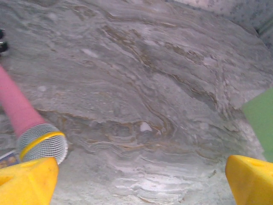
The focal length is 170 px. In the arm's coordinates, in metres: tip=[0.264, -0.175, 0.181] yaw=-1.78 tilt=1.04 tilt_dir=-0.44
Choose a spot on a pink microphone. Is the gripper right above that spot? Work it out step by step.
Pink microphone: at (19, 115)
Spot straight below the gripper: (95, 188)
Error right in the picture ≈ -0.109 m
Error up in the picture ≈ 0.074 m
Picture right, in the arm's axes = (cos(yaw), sin(yaw)) = (cos(-1.78), sin(-1.78)) = (-0.208, -0.978)
Picture up, in the arm's axes = (-sin(yaw), cos(yaw)) = (0.978, -0.208)
Move = error right × picture right + error up × picture up = -0.109 × (-0.208, -0.978) + 0.074 × (0.978, -0.208) = (0.095, 0.091) m
Goal = tip + move = (0.264, -0.175) + (0.095, 0.091) = (0.359, -0.084) m
Distance to move = √(0.095² + 0.091²) = 0.132 m
Lined up (within 0.02 m)? 0.132 ≥ 0.02, so no
